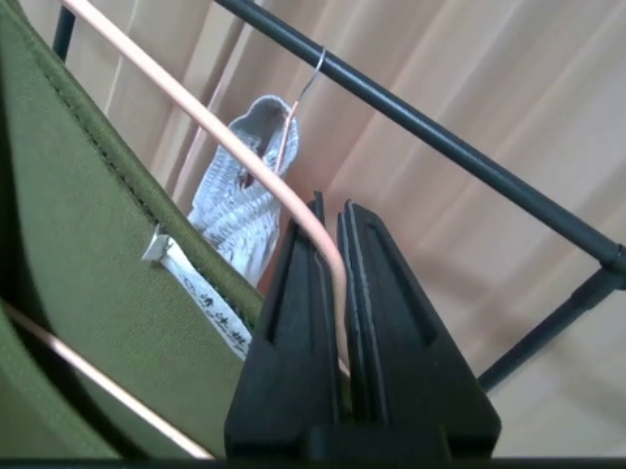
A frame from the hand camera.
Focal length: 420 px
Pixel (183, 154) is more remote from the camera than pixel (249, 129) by 27.4 centimeters.
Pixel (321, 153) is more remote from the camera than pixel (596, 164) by 11.6 centimeters.
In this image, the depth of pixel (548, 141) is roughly 56.7 centimeters.
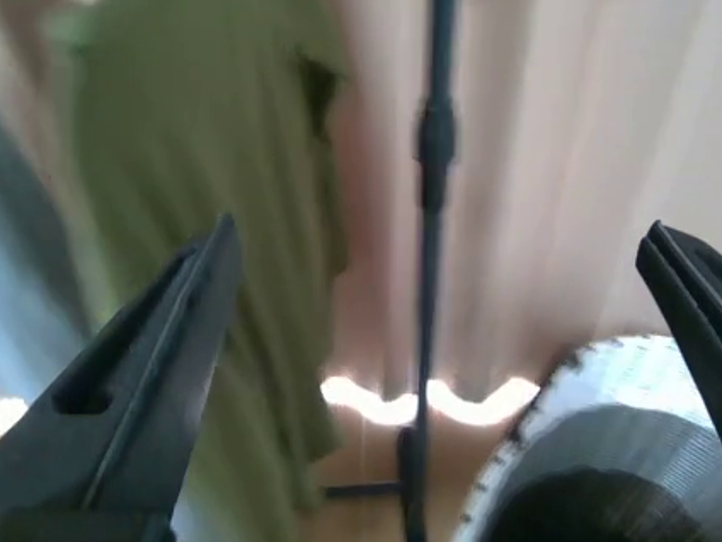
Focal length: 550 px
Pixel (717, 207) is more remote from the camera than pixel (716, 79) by 13.2 centimeters.
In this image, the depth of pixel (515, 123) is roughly 69.2 centimeters.
